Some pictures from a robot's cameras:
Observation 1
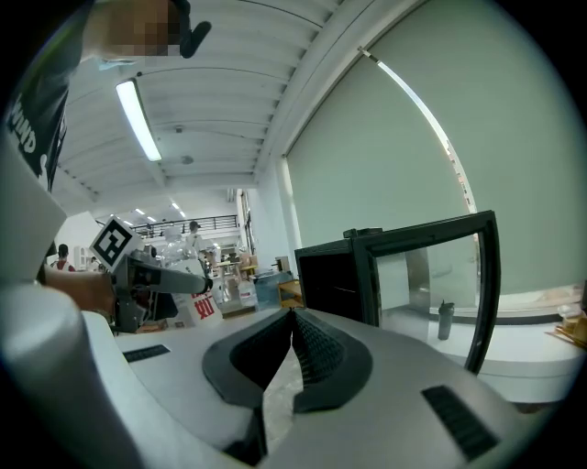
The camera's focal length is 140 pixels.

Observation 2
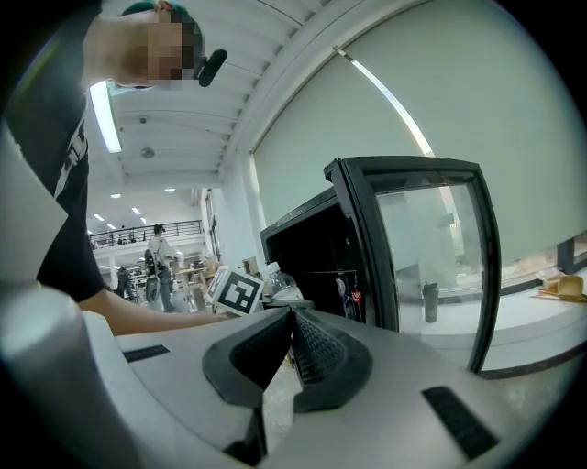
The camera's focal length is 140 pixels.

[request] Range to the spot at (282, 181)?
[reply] approx. 1.58 m
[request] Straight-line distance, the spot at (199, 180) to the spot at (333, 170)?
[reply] approx. 3.31 m
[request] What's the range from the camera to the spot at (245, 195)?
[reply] approx. 1.89 m
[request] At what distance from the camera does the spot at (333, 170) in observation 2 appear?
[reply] approx. 0.18 m
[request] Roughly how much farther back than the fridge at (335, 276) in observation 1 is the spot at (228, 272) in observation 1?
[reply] approx. 3.20 m
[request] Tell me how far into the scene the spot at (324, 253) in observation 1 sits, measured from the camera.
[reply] approx. 0.41 m
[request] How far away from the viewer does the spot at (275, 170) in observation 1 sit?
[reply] approx. 2.14 m
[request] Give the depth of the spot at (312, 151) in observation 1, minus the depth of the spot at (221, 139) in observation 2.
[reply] -0.35 m
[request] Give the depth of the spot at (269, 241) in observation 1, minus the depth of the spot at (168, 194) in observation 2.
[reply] -0.97 m
